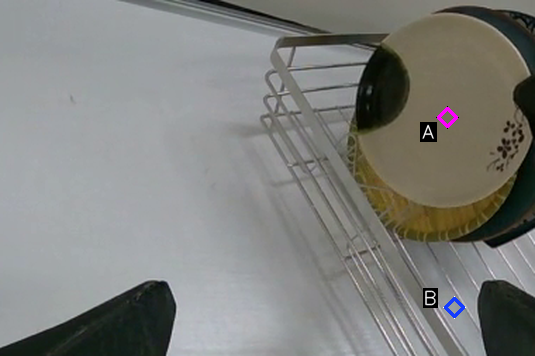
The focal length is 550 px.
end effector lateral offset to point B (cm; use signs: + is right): +11.6
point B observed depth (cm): 55.1
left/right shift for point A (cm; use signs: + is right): +9.2
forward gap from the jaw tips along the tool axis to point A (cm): 28.2
